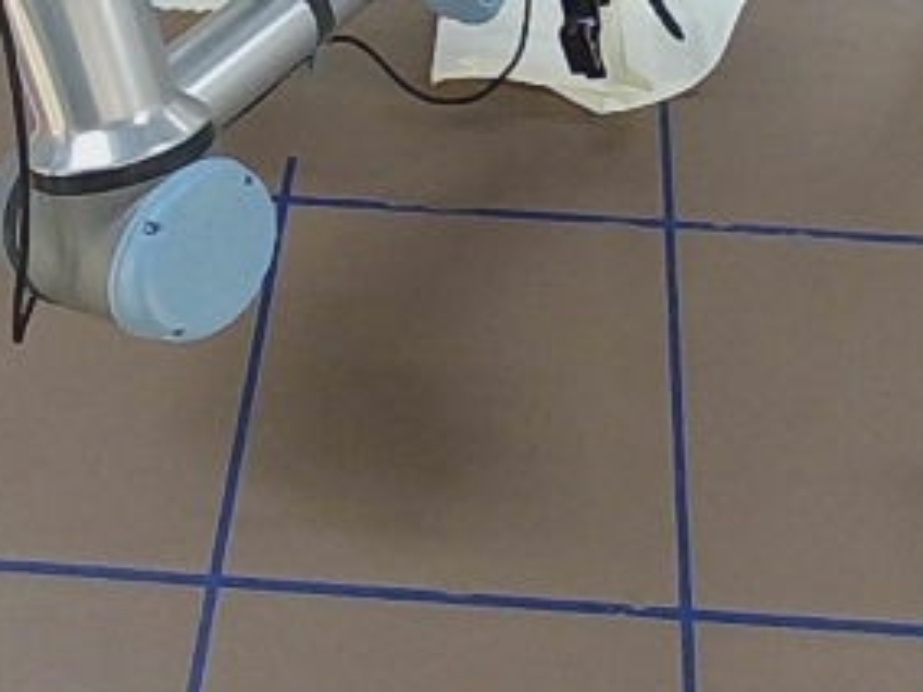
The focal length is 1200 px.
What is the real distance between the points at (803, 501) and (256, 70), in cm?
60.1
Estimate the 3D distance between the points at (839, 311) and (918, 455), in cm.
16.0
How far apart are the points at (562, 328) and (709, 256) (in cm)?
17.6
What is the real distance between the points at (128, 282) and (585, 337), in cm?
55.8
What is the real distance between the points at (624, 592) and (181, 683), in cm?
37.3
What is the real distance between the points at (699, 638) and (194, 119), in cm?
60.1
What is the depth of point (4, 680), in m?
0.973
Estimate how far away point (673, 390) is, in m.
1.126
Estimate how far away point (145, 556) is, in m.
1.032
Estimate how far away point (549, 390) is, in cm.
112.5
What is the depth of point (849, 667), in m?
0.981
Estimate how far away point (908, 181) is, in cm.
126.6
